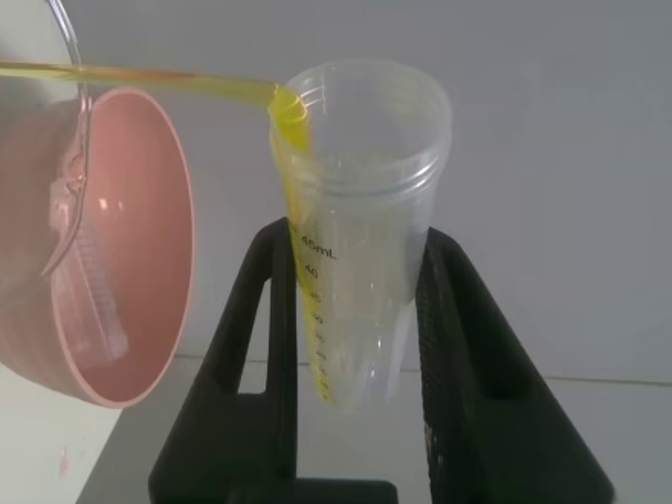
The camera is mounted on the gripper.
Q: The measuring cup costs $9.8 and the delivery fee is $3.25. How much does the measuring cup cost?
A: $9.8
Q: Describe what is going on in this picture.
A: Two black gripper fingers hold a clear, tapered container with measurement markings on its side. A yellow stream or strip reaches its rim from the left, and a pink bowl with a clear ridged item inside sits at the left. The background is plain grey.
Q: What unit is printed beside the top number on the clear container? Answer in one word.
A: mL
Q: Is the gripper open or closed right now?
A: The gripper is closed around the object between its fingers.
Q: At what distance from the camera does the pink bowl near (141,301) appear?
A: 11.2in.
